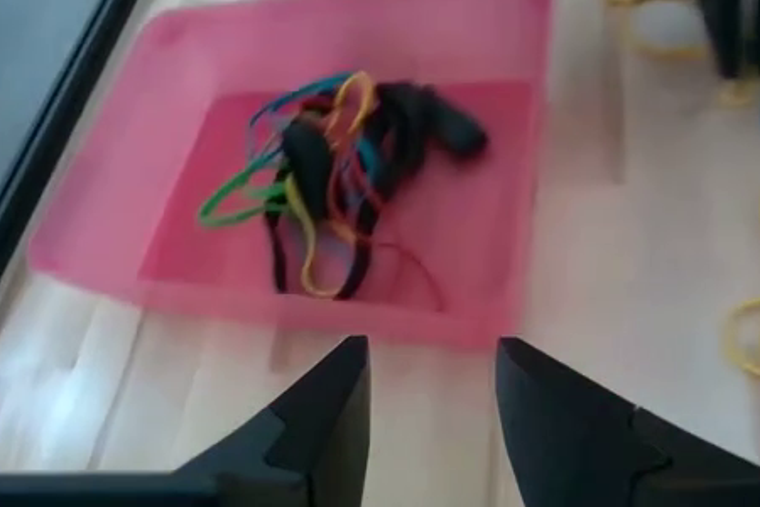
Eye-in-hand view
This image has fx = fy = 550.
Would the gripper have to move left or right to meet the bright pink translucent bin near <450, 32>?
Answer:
right
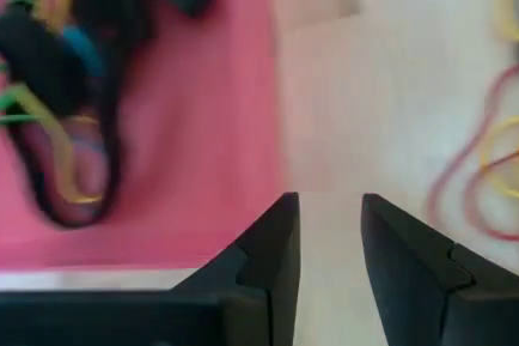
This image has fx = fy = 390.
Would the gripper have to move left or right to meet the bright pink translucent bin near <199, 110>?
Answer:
left
